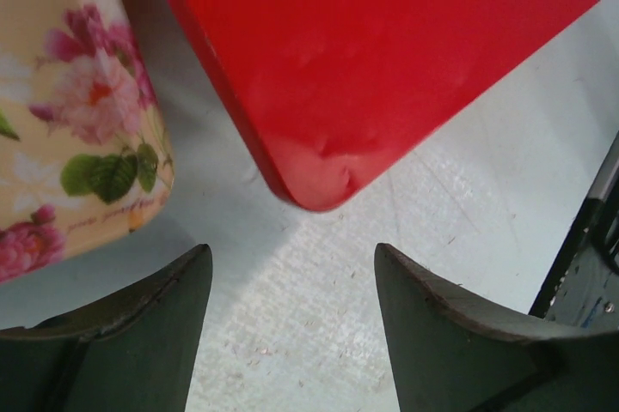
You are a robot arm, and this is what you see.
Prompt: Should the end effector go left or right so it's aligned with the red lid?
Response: Right

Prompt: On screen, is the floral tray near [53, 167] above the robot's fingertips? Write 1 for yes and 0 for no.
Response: 1

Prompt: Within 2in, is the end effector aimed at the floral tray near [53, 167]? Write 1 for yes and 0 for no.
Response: 0

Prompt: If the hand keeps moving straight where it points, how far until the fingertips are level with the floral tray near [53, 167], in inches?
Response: 0.3in

